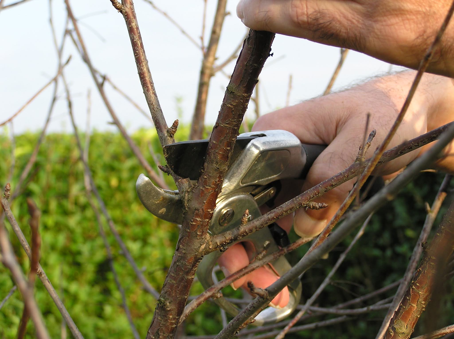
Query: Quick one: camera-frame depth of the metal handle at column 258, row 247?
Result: 408 mm
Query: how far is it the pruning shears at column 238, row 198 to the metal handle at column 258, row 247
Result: 54 mm
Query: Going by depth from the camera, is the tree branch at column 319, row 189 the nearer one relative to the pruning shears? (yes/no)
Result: yes
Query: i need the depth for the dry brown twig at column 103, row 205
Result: 504 mm
